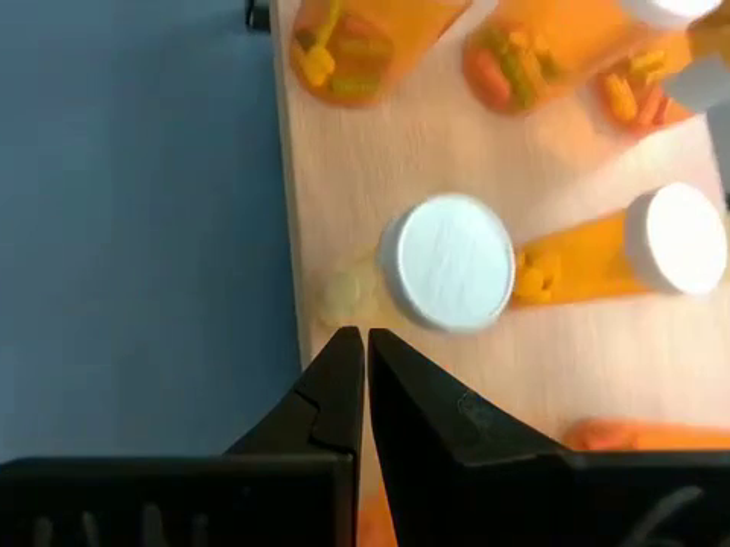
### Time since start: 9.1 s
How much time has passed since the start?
9.1 s

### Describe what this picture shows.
A dark gripper points down at a light wooden surface holding several orange bottles with white caps, some with colorful pieces inside, next to a blue-grey area on the left.

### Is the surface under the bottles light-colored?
Yes, it is light wood-colored.

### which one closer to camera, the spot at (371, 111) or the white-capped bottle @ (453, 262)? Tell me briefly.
the white-capped bottle @ (453, 262)

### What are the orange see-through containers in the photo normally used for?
Holding pills or medicine

